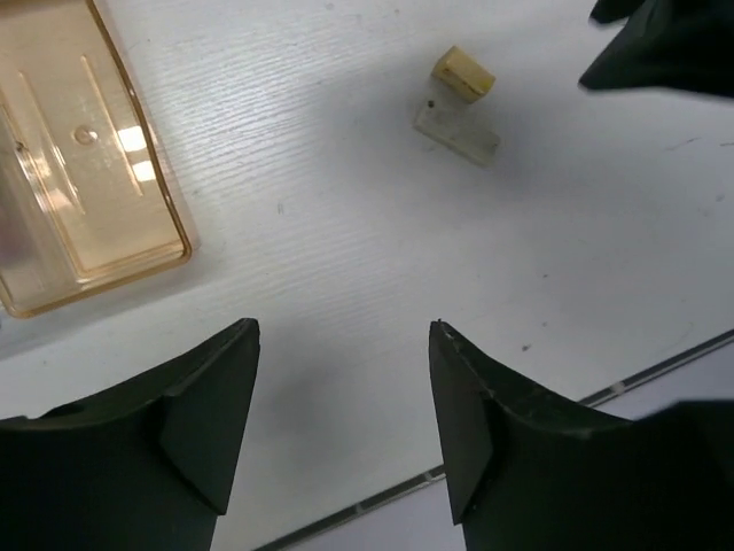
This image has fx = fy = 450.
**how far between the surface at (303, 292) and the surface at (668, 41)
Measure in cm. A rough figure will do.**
21 centimeters

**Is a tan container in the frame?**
yes

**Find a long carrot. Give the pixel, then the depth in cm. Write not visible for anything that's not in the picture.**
not visible

